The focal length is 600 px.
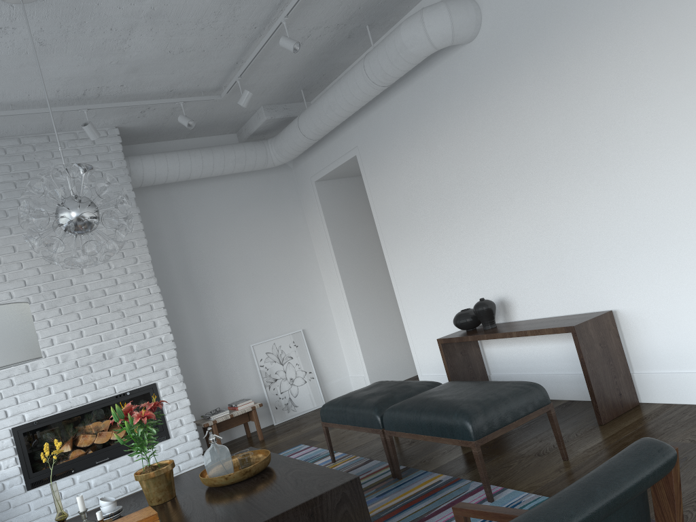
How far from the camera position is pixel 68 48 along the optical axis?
13.1 feet

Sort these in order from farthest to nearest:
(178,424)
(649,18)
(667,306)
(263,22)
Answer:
(178,424) → (263,22) → (667,306) → (649,18)

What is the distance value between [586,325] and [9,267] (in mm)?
4467

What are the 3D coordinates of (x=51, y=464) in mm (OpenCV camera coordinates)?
(-2415, 1657, 4907)

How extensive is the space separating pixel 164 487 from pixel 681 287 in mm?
3057

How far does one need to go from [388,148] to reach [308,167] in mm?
1547

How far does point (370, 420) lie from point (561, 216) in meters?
1.86

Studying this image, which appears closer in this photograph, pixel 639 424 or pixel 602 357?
pixel 639 424

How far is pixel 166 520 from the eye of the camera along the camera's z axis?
2.77m

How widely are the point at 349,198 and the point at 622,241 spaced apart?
12.1ft

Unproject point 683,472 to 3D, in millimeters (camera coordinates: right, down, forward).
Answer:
(1520, 956, 2731)

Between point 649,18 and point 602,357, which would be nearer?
point 649,18

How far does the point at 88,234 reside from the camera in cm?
319

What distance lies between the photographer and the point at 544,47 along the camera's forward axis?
12.8 ft

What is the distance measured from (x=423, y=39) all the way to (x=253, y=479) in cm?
312

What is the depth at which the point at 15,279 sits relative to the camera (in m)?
5.00

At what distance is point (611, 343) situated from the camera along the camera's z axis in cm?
378

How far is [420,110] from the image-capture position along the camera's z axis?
5.03 metres

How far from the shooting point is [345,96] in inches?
203

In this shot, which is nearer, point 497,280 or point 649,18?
point 649,18

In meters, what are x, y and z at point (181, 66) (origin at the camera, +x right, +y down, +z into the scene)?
(-1.31, -1.53, 4.72)

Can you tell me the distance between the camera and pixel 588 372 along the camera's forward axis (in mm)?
3636

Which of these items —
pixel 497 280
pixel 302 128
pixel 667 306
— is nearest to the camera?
pixel 667 306
